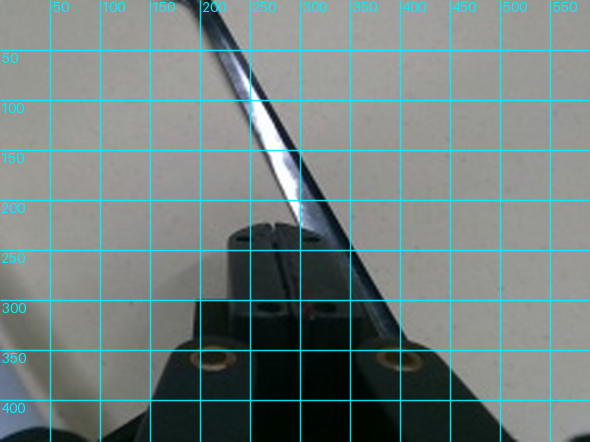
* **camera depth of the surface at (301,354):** 3 in
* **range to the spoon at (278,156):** 5 in
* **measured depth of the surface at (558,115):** 6 in
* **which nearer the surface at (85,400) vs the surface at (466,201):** The surface at (85,400)
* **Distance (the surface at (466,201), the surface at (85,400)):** 4 in
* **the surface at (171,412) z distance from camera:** 2 in
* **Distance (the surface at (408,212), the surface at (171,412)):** 3 in
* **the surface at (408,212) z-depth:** 5 in
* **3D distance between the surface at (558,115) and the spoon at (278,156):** 3 in
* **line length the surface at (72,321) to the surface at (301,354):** 2 in
